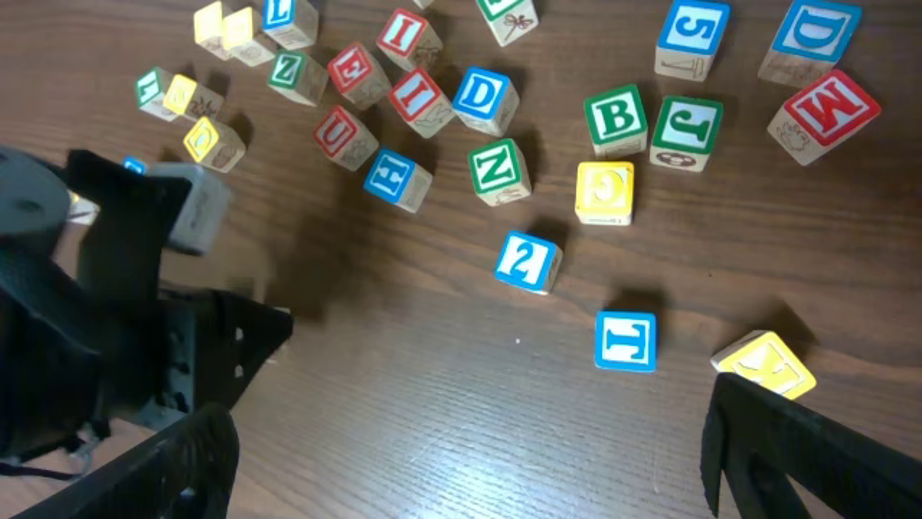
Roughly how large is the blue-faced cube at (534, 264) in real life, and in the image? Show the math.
Physical size ≈ 3.4 cm
Endpoints: (500, 253), (556, 272)
Apparent size = √((556 - 500)² + (272 - 253)²) = 59 px
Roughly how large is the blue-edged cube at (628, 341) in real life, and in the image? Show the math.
Physical size ≈ 3.0 cm
Endpoints: (595, 341), (656, 341)
Apparent size = 656 - 595 = 61 px
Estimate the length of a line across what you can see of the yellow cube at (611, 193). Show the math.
Physical size ≈ 3.0 cm
Endpoints: (577, 192), (633, 194)
Apparent size = √((633 - 577)² + (194 - 192)²) = 56 px
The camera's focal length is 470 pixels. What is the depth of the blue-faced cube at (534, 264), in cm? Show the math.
Distance from the camera = focal length × physical size / apparent size = 470 × 3.4 / 59 = 27.1 cm
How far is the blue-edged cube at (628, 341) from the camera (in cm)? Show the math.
Distance from the camera = focal length × physical size / apparent size = 470 × 3.0 / 61 = 23.1 cm
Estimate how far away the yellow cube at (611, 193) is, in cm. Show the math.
Distance from the camera = focal length × physical size / apparent size = 470 × 3.0 / 56 = 25.2 cm
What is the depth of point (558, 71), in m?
0.310
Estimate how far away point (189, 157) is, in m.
0.421
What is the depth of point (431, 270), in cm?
32.3
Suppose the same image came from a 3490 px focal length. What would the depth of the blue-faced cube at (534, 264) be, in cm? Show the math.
Distance from the camera = focal length × physical size / apparent size = 3490 × 3.4 / 59 = 201.1 cm
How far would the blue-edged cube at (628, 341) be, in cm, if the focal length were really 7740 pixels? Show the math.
Distance from the camera = focal length × physical size / apparent size = 7740 × 3.0 / 61 = 380.7 cm
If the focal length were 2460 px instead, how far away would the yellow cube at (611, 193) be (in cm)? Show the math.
Distance from the camera = focal length × physical size / apparent size = 2460 × 3.0 / 56 = 131.8 cm
